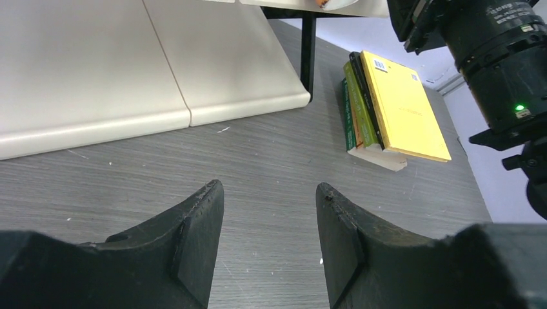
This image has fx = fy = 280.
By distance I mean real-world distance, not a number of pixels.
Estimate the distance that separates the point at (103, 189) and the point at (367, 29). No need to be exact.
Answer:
about 0.66 m
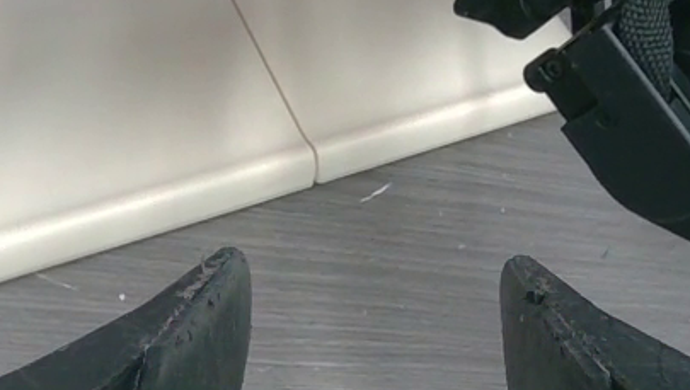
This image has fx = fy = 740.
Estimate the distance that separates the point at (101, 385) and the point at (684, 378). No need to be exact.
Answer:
about 0.07 m
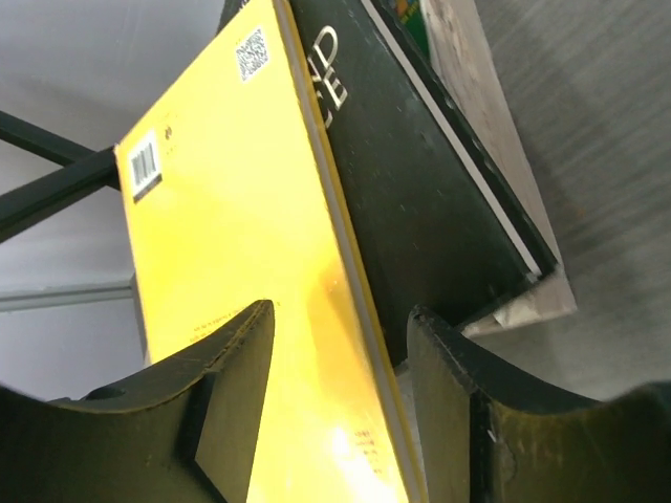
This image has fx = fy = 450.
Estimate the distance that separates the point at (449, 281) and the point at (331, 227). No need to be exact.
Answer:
about 0.05 m
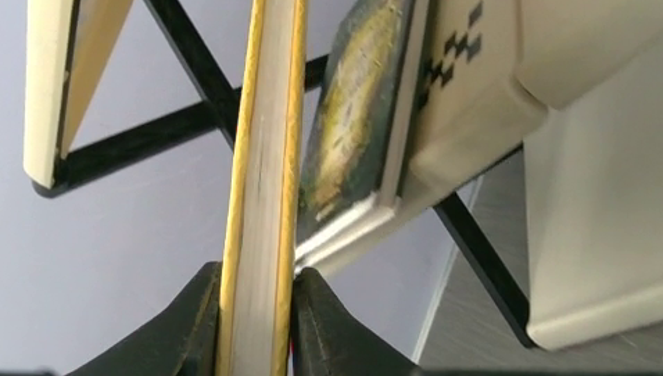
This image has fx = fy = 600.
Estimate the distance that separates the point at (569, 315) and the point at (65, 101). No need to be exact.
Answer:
about 0.39 m
